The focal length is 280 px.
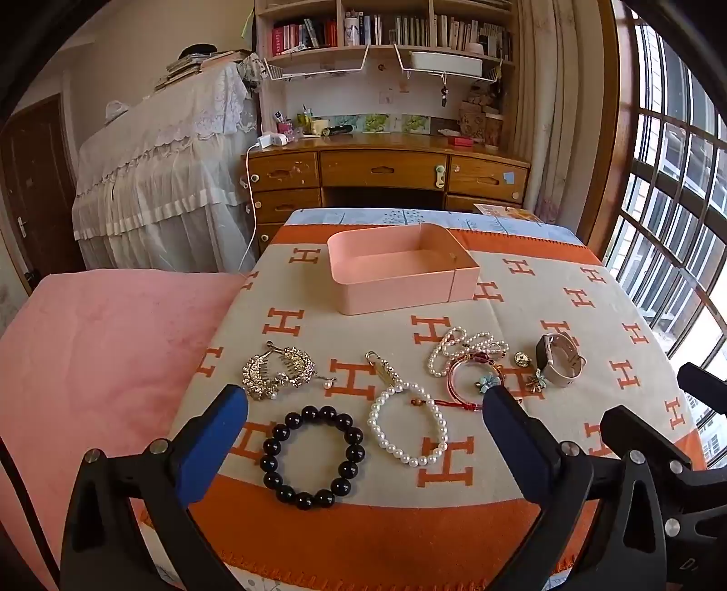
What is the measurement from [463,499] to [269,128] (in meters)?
1.506

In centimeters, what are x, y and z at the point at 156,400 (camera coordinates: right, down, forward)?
(-36.1, 16.1, 37.5)

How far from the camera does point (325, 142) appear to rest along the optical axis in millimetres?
988

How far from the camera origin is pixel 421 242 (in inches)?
16.69

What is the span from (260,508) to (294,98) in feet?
5.534

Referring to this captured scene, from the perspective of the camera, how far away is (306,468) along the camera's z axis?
0.197m

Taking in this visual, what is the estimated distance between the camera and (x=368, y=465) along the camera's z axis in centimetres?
19.8

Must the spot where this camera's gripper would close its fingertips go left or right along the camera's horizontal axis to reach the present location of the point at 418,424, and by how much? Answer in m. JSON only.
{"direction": "right", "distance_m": 0.049}

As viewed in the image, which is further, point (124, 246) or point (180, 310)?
point (124, 246)

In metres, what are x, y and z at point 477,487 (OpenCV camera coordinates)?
(0.092, 0.142, 0.175)

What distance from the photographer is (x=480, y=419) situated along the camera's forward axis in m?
0.221

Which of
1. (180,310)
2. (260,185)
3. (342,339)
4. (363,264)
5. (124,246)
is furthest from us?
(124,246)

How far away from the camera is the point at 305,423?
0.228 meters

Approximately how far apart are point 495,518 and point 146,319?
2.410 feet

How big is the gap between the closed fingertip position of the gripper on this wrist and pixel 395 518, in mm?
128

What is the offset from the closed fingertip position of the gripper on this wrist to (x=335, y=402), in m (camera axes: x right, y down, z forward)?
(-0.024, 0.050, 0.113)

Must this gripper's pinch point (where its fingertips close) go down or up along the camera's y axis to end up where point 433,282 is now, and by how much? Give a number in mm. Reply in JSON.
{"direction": "up", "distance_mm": 66}

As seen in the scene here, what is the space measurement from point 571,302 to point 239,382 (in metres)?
0.453

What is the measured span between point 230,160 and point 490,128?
117.1cm

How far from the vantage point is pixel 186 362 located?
1.432ft

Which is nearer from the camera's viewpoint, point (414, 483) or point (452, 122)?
point (414, 483)

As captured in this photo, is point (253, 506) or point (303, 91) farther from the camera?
point (303, 91)

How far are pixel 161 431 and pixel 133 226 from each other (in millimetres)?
1316

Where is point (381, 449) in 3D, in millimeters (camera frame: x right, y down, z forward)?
(16, 115, 208)

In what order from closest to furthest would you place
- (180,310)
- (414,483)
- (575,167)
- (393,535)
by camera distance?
1. (393,535)
2. (414,483)
3. (180,310)
4. (575,167)

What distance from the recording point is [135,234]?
3.606ft

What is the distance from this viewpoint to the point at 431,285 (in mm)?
318
